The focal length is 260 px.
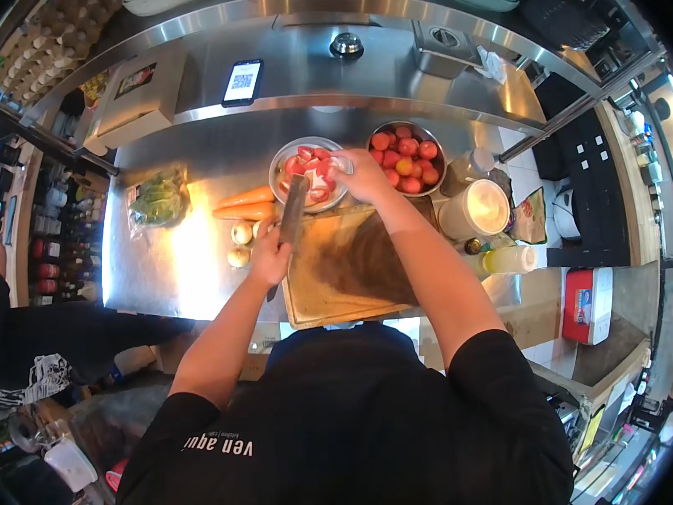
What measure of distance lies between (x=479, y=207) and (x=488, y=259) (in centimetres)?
16.2

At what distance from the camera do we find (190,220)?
1.743 m

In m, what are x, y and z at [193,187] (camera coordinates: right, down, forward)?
(-1.068, -0.491, 1.692)

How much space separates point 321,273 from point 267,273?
19.8cm

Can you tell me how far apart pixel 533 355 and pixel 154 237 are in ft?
7.944

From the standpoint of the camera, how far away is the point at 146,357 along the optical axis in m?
1.122

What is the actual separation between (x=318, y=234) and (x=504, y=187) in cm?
64.3

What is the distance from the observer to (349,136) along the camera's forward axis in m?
0.847

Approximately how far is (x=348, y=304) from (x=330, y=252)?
144 mm

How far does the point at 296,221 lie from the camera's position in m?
0.582

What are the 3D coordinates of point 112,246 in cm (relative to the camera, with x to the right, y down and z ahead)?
(-79.5, -1.9, 67.1)

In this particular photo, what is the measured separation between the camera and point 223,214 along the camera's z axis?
68.5cm

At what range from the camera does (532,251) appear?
0.527m

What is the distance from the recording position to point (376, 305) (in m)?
0.686

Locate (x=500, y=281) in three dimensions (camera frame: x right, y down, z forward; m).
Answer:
(0.533, 0.093, 0.717)

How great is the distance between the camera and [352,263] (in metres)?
0.684

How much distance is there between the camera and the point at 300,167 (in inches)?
27.63
